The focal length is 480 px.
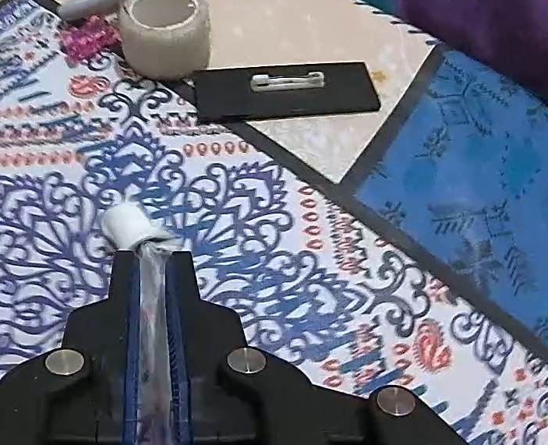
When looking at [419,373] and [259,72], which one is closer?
[419,373]

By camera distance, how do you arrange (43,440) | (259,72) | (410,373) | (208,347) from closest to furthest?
(43,440) → (208,347) → (410,373) → (259,72)

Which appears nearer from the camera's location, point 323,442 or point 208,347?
point 323,442

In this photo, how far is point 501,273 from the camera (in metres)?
0.165

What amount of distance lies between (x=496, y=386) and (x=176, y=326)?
117mm

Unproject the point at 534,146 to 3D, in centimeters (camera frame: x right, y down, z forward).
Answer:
(12.0, -2.8, 19.4)

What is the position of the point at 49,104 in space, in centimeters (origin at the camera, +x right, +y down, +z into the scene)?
(-9.0, -4.7, 17.5)

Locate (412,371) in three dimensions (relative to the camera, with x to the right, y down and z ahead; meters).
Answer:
(0.047, 0.048, 0.147)

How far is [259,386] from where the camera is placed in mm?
79

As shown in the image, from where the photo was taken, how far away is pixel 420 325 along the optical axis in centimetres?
15.4

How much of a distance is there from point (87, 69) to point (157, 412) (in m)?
0.140

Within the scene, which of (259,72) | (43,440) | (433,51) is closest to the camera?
(43,440)

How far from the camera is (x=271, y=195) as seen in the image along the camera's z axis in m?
0.168

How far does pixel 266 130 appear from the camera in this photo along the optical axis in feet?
0.591

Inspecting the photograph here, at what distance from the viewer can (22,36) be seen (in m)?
0.191

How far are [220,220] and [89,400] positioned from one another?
0.315 feet

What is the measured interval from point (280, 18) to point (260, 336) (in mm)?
142

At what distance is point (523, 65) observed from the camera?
235 millimetres

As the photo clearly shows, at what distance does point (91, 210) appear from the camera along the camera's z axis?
6.18 inches

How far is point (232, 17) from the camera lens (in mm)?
206

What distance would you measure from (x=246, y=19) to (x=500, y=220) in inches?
5.53

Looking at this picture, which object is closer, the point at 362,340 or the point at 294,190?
the point at 362,340

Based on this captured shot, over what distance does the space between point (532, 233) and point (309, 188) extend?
9.5 centimetres
